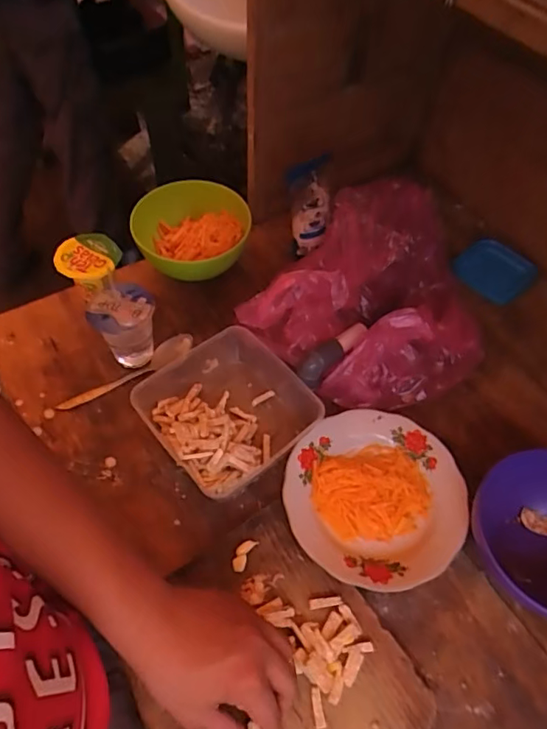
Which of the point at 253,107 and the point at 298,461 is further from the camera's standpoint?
the point at 253,107

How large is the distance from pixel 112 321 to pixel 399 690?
0.442m

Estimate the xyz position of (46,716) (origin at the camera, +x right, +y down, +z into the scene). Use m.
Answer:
(-0.123, 0.191, 0.282)

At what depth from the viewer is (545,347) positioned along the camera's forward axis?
652 mm

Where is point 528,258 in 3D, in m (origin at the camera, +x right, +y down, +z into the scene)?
(0.368, -0.153, 0.751)

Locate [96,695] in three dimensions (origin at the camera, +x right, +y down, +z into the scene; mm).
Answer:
(-119, 223, 351)

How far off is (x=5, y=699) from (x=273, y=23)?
0.629 m

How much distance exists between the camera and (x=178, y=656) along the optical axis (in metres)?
0.367

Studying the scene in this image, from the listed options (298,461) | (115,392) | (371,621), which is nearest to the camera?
(371,621)

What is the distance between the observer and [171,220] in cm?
73.2

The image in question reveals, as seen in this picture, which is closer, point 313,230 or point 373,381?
point 373,381

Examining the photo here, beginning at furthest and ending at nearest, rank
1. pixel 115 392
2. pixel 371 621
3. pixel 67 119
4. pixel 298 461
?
1. pixel 67 119
2. pixel 115 392
3. pixel 298 461
4. pixel 371 621

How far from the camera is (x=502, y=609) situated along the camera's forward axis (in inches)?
19.44

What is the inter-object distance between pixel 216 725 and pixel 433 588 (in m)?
0.234

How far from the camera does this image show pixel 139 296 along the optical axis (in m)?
0.580

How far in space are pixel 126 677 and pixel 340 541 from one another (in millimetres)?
226

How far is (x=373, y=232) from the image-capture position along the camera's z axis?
61.3 centimetres

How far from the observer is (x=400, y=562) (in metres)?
0.498

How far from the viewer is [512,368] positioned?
631 millimetres

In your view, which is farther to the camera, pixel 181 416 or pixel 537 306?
pixel 537 306

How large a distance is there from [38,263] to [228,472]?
152.6 cm

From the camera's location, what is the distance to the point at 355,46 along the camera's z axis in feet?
2.027
